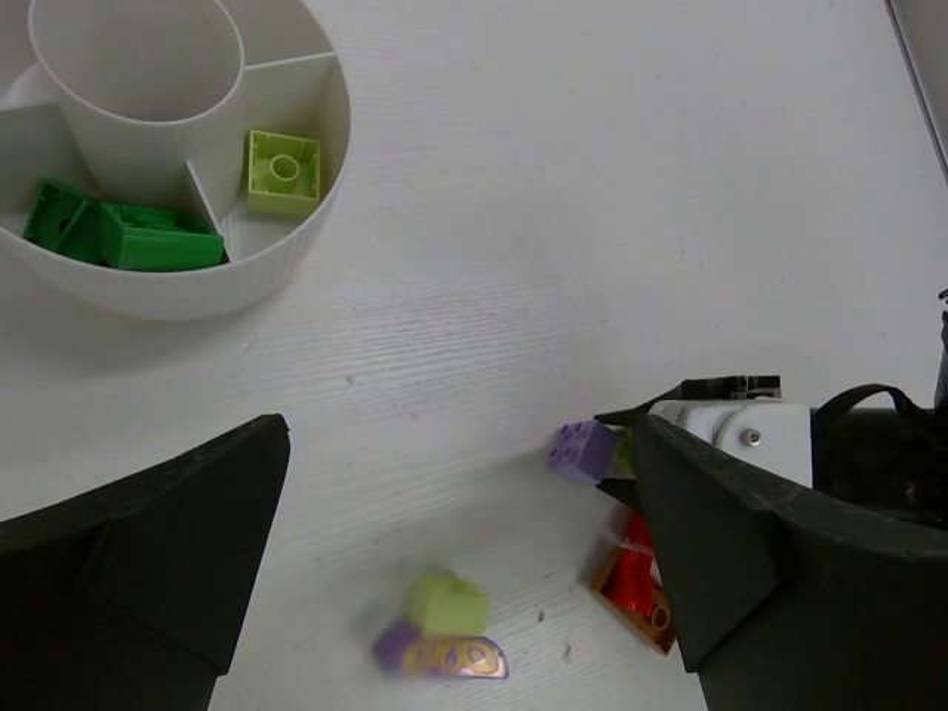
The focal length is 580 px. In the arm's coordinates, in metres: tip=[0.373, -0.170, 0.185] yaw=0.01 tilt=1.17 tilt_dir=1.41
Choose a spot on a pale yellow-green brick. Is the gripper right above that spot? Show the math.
Pale yellow-green brick: pixel (282, 166)
Going straight down, the gripper lands at: (343, 470)
Error right in the picture ≈ -0.045 m
Error up in the picture ≈ 0.137 m
Picture right, in the arm's axes = (cos(yaw), sin(yaw)) = (cos(0.01), sin(0.01)) = (1.000, 0.010)
Picture up, in the arm's axes = (-sin(yaw), cos(yaw)) = (-0.010, 1.000)
Move = error right * picture right + error up * picture up = -0.045 * (1.000, 0.010) + 0.137 * (-0.010, 1.000) = (-0.046, 0.137) m
Goal = tip + move = (0.373, -0.170) + (-0.046, 0.137) = (0.327, -0.033) m
Distance to move = sqrt((-0.046)^2 + 0.137^2) = 0.145 m
Lined up (within 0.02 m)? 0.145 >= 0.02, so no
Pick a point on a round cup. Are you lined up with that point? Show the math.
Round cup: pixel (137, 67)
Going straight down, the gripper lands at: (343, 470)
Error right in the picture ≈ -0.104 m
Error up in the picture ≈ 0.154 m
Picture right, in the arm's axes = (cos(yaw), sin(yaw)) = (cos(0.01), sin(0.01)) = (1.000, 0.010)
Picture up, in the arm's axes = (-sin(yaw), cos(yaw)) = (-0.010, 1.000)
Move = error right * picture right + error up * picture up = -0.104 * (1.000, 0.010) + 0.154 * (-0.010, 1.000) = (-0.106, 0.153) m
Goal = tip + move = (0.373, -0.170) + (-0.106, 0.153) = (0.267, -0.017) m
Distance to move = sqrt((-0.106)^2 + 0.153^2) = 0.186 m
Lined up (within 0.02 m)? 0.186 >= 0.02, so no
